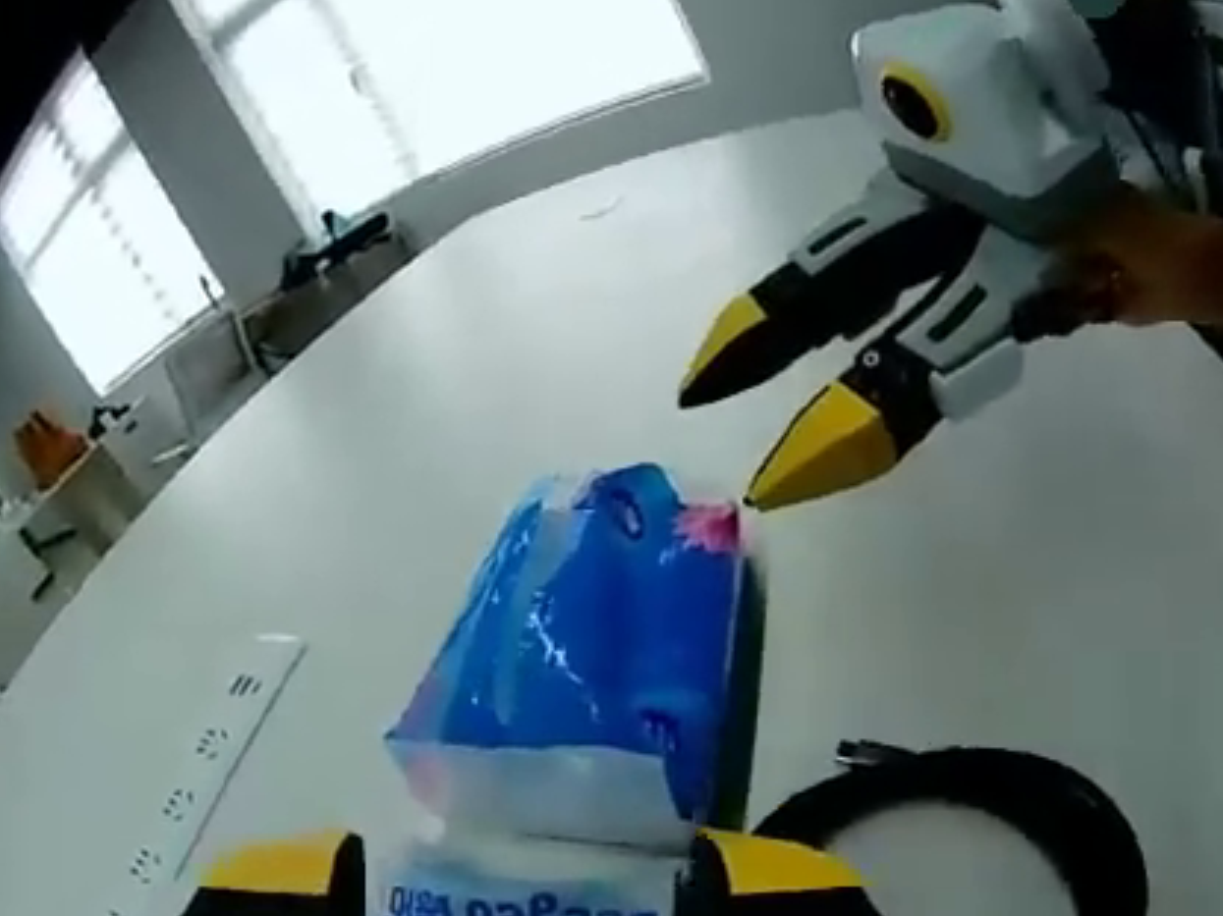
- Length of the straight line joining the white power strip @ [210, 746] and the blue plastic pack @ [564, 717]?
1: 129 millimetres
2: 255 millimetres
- 2
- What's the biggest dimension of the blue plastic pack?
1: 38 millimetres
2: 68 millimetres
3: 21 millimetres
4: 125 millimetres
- 4
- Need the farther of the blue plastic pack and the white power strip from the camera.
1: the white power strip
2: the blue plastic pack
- 1
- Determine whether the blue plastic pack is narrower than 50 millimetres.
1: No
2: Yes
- 1
